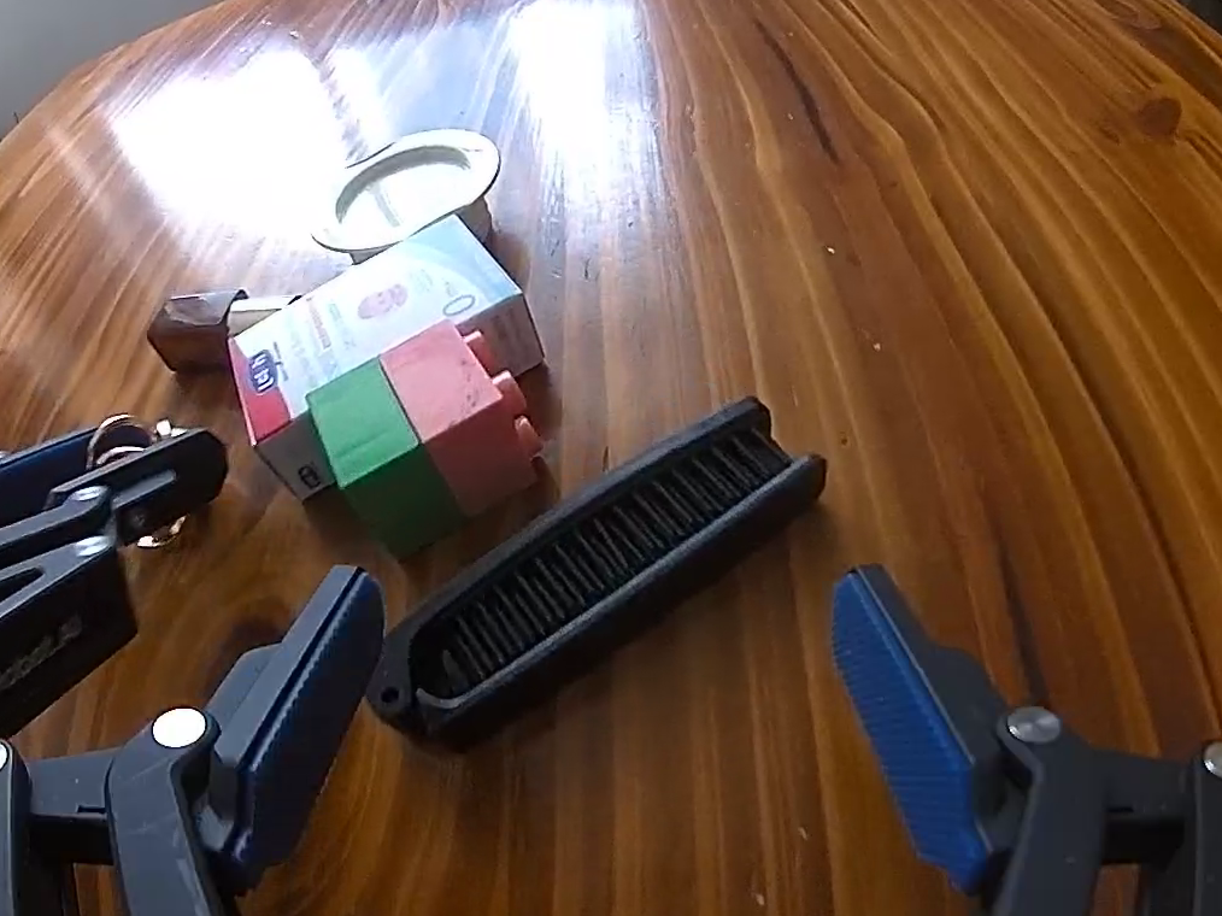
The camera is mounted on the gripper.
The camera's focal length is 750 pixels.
1. What does the black folding plastic comb at pixel (609, 567) measure across in m? Format: JSON
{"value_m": 0.03}
